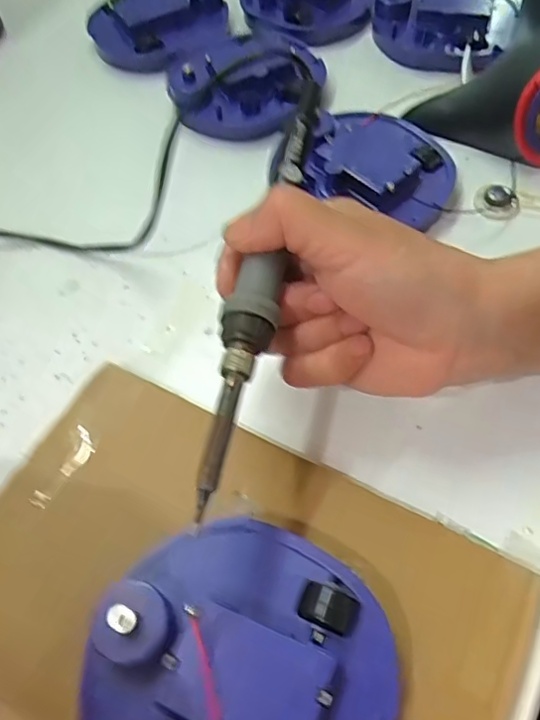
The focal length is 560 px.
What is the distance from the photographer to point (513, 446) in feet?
0.860

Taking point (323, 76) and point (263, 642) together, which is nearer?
point (263, 642)

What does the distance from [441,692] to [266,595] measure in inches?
2.85

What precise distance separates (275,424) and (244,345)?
76mm

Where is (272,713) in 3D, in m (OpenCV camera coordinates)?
(0.001, 0.117, 0.186)

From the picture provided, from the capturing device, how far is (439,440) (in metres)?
0.267

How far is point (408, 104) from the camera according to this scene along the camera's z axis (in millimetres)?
384

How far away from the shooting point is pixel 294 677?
19.2 centimetres

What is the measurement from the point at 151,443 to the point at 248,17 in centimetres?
36.6

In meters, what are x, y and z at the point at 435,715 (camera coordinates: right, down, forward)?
(0.060, 0.129, 0.203)

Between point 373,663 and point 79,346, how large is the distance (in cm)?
21.0

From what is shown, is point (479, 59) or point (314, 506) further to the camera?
point (479, 59)

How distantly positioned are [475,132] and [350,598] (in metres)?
0.298

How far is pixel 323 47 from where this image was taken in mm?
417

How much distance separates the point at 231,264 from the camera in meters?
0.222

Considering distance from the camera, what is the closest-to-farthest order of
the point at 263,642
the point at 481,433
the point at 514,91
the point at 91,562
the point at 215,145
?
the point at 263,642, the point at 91,562, the point at 481,433, the point at 514,91, the point at 215,145

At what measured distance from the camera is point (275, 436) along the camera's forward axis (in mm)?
269

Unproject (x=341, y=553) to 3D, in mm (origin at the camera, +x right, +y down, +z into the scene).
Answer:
(30, 81, 235)

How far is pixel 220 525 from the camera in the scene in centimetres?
22.6

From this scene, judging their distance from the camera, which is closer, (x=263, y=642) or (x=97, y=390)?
(x=263, y=642)

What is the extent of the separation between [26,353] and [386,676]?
23.4 centimetres

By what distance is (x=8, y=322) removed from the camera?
0.314 m

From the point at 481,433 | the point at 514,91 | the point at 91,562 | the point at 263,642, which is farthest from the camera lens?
the point at 514,91
